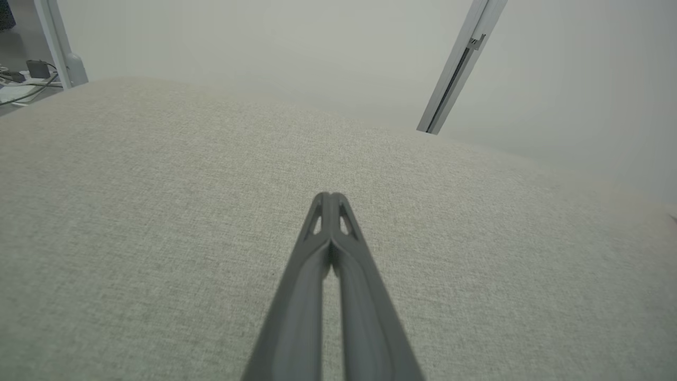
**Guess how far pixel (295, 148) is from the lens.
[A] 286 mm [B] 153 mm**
[A] 286 mm

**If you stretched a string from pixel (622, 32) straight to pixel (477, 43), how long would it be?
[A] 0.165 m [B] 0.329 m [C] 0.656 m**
[B] 0.329 m

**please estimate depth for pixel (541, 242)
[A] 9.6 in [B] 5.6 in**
[A] 9.6 in

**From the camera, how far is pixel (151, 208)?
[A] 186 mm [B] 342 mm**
[A] 186 mm

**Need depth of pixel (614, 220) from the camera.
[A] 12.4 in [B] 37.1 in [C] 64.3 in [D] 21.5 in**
[A] 12.4 in

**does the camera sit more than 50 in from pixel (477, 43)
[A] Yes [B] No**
[B] No

